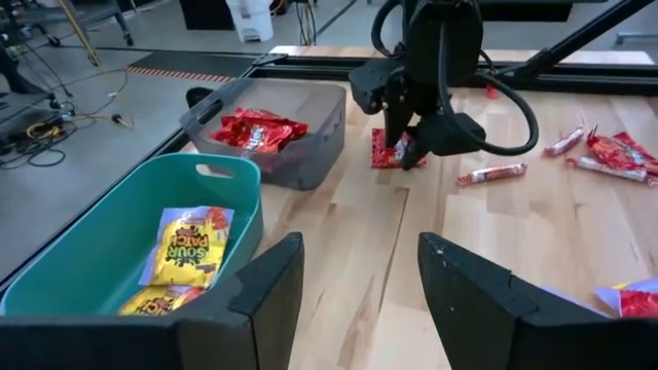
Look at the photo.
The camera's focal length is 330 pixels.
Prompt: In the photo, is the red packet seen at (385,155) further right or further left than the teal bin seen at (78,282)?
Response: Right

Prompt: Left or right: which lateral move takes the gripper toward the yellow Sour Patch packet seen at (183,263)?
Response: Left

Prompt: Should the gripper go up or down in the frame to approach the teal bin seen at (78,282)?
Response: Down

